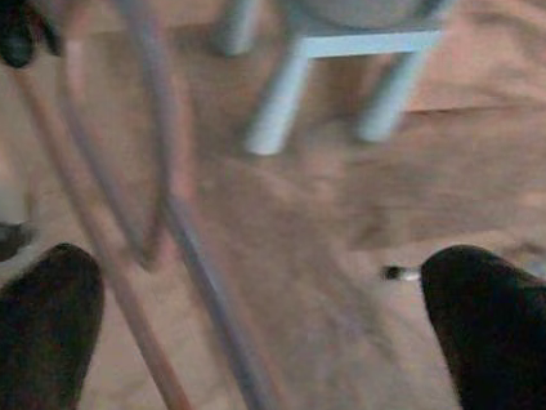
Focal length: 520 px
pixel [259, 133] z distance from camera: 97.6 cm.
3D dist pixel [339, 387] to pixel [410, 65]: 56.5 cm.
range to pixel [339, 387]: 85.5 cm.
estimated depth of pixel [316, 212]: 98.7 cm.
